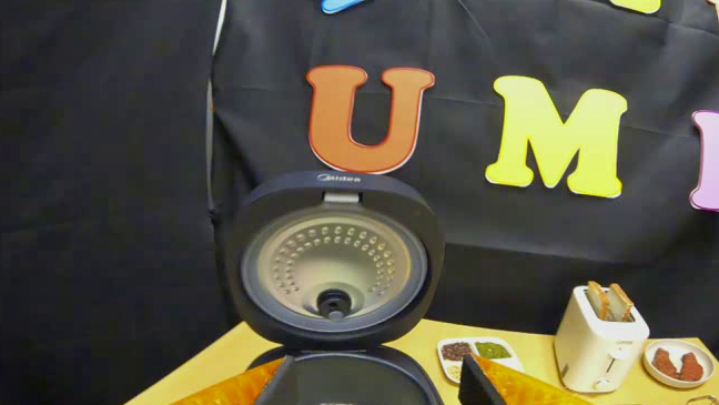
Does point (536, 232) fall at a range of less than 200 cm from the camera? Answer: Yes
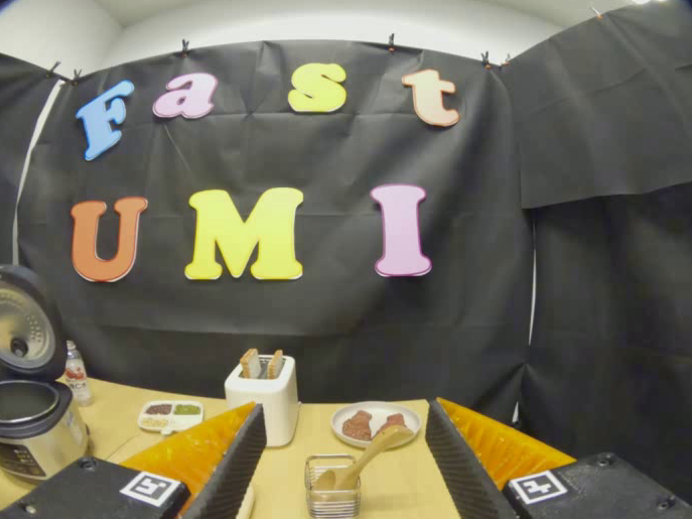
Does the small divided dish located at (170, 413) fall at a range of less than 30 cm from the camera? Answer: No
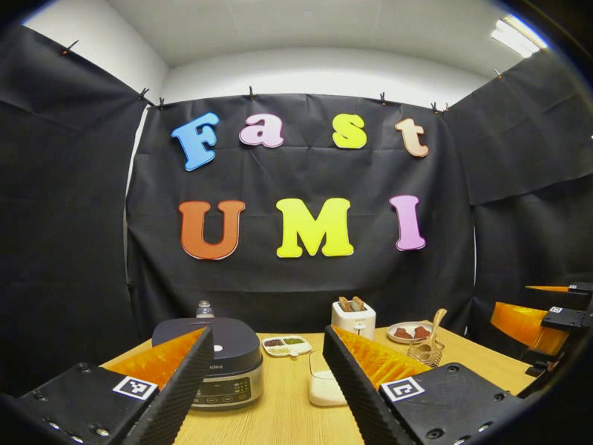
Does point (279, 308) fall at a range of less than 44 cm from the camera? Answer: No
